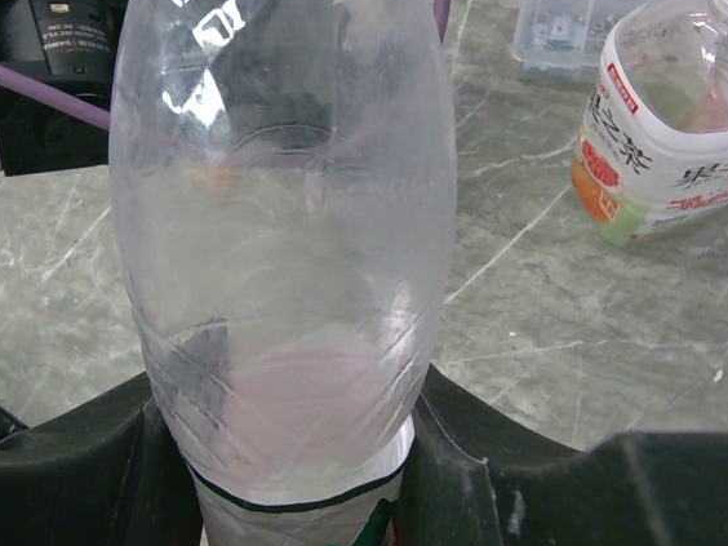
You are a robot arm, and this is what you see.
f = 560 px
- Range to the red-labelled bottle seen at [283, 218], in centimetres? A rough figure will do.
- About 7 cm
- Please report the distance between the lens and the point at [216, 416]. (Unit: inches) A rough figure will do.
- About 3 in
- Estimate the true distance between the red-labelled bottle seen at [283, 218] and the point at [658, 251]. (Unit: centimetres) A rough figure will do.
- About 40 cm
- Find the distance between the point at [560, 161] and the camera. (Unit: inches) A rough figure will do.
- About 17 in
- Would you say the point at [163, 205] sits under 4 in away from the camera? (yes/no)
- Yes
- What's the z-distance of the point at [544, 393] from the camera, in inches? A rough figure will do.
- About 16 in
